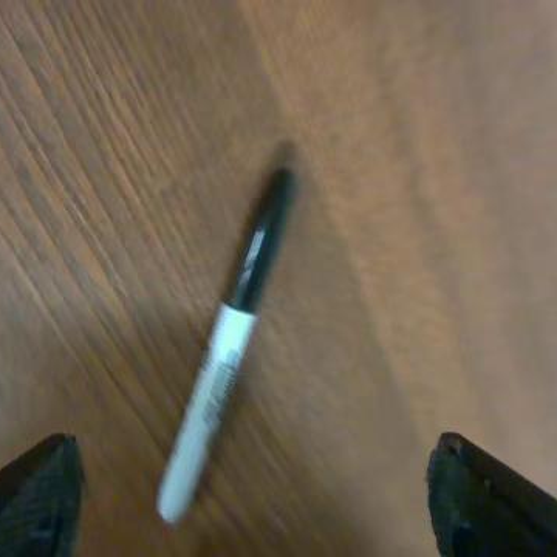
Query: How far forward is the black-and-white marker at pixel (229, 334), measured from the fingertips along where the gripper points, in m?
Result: Roughly 0.087 m ahead of the tips.
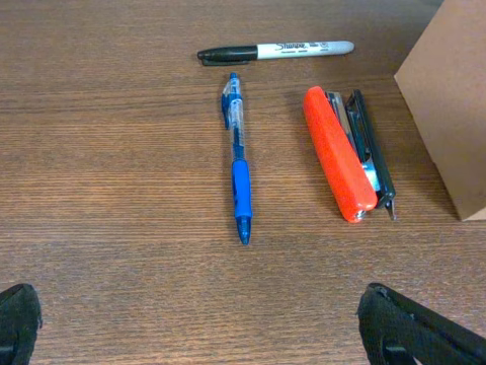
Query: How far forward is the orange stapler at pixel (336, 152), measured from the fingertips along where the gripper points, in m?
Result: Roughly 0.131 m ahead of the tips.
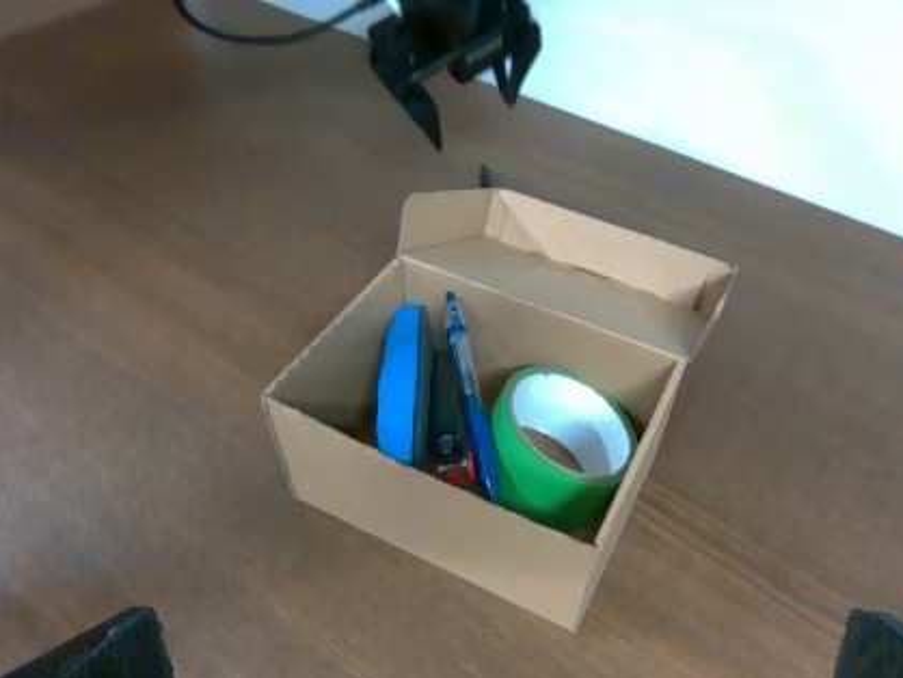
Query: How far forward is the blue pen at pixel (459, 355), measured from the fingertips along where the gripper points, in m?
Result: Roughly 0.321 m ahead of the tips.
